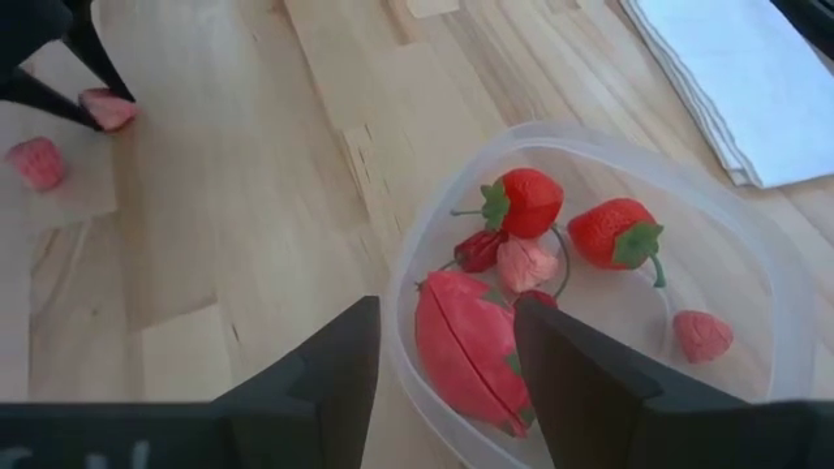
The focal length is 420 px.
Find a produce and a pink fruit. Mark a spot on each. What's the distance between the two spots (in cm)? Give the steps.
Produce: at (615, 232), depth ~ 20.6 cm
Pink fruit: at (701, 331), depth ~ 20.1 cm
Offset across the image ~ 6.2 cm
Depth offset = 20.6 - 20.1 = 0.5 cm
Total distance = sqrt(offset across the image**2 + depth offset**2) = sqrt(6.2**2 + 0.5**2) = 6.2 cm
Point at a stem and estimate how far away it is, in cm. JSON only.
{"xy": [661, 285], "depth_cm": 23.4}
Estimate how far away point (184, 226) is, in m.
0.24
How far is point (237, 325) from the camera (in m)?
0.22
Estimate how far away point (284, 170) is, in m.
0.27
